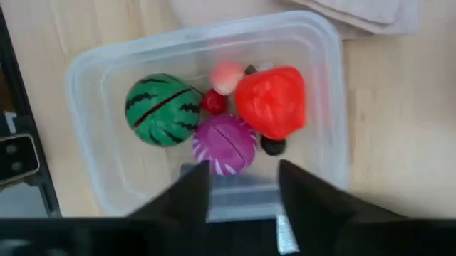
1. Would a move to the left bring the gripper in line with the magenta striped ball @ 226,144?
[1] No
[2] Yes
[2] Yes
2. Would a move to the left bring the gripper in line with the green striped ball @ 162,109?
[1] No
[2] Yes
[2] Yes
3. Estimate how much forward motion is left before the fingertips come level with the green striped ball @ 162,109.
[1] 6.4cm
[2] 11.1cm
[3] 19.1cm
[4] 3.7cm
[1] 6.4cm
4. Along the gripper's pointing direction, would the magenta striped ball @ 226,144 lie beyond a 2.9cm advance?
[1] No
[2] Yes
[2] Yes
